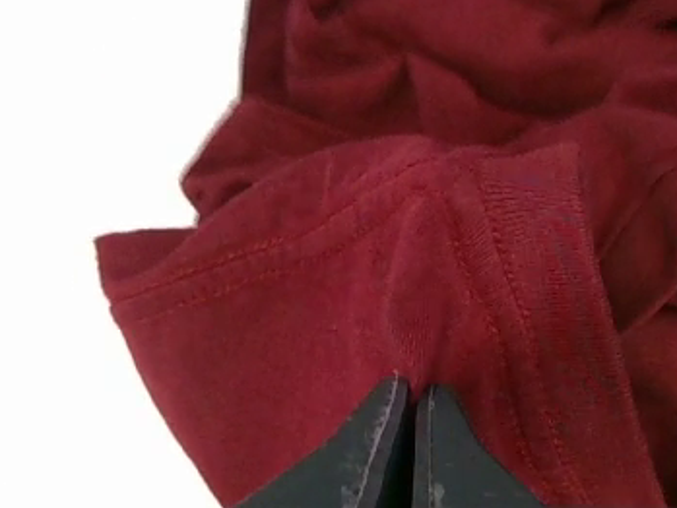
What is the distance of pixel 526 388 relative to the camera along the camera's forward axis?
0.454 feet

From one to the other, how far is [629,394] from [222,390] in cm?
9.8

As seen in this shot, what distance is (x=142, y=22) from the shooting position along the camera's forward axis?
242mm

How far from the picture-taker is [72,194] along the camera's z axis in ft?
0.79

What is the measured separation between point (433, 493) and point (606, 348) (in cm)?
6.5

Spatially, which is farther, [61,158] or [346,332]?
[61,158]

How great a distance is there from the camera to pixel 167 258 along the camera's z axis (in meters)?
0.19

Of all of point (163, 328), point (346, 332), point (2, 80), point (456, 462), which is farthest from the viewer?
point (2, 80)

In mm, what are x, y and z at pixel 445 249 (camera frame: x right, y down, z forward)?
(20, -1, 141)

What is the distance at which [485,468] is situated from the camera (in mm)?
94

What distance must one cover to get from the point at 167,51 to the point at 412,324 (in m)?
0.14

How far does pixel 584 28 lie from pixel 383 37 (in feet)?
0.17

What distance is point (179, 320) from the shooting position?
0.19 m

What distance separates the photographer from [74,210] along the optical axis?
24.2cm

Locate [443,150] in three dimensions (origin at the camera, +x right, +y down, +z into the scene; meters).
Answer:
(0.022, -0.022, 0.159)

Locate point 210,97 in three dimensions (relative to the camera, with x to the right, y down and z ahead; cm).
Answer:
(-3.8, -4.7, 24.3)

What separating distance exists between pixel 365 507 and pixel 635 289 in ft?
0.30

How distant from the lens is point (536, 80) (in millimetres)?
193

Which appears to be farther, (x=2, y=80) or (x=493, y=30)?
(x=2, y=80)

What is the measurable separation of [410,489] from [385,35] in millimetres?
133

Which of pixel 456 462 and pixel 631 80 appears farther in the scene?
pixel 631 80

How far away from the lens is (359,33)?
0.21m

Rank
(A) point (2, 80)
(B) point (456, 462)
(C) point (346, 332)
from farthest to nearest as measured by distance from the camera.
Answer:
(A) point (2, 80) > (C) point (346, 332) > (B) point (456, 462)
